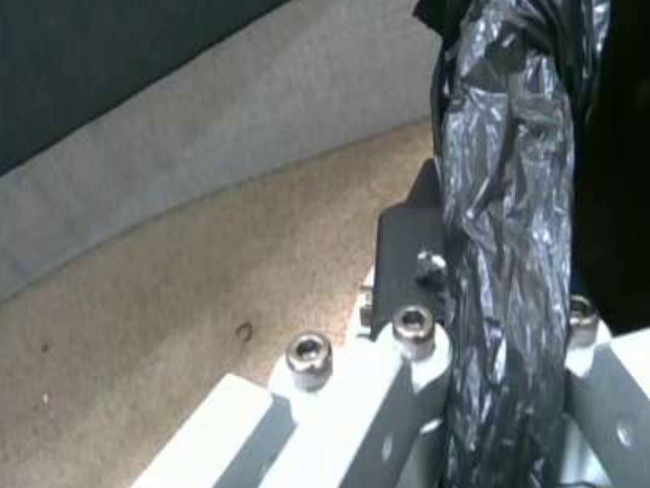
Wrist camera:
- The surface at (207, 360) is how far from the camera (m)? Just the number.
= 0.480
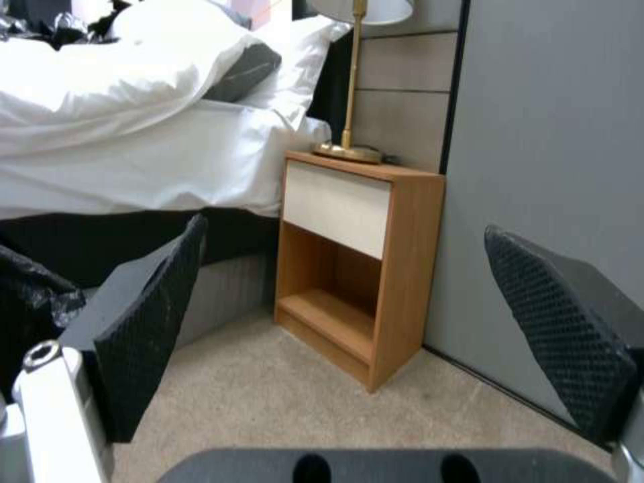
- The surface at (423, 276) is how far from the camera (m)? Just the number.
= 0.946
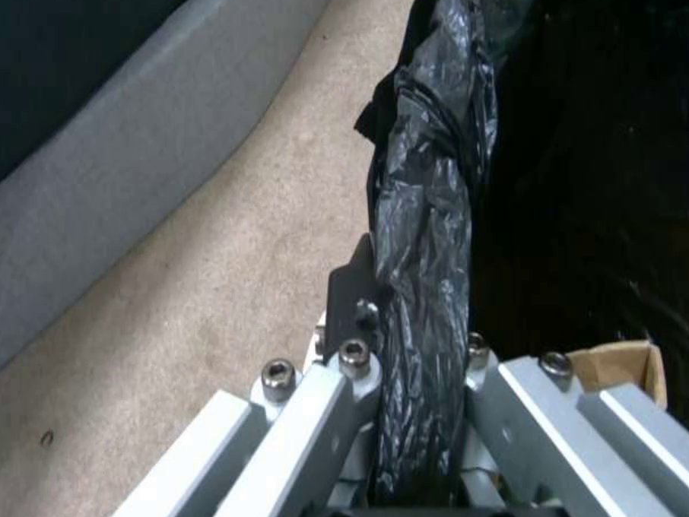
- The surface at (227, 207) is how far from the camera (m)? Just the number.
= 0.572
